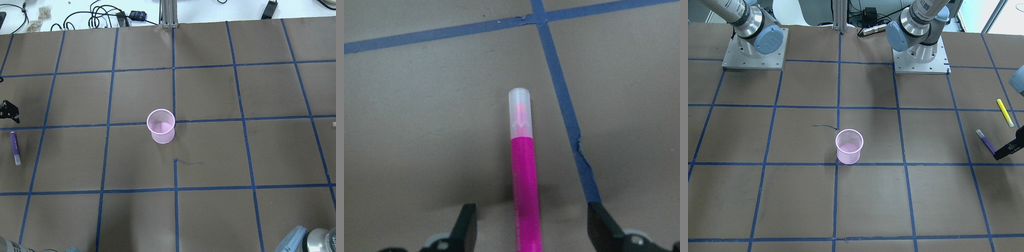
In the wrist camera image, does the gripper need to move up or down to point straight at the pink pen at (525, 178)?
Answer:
Up.
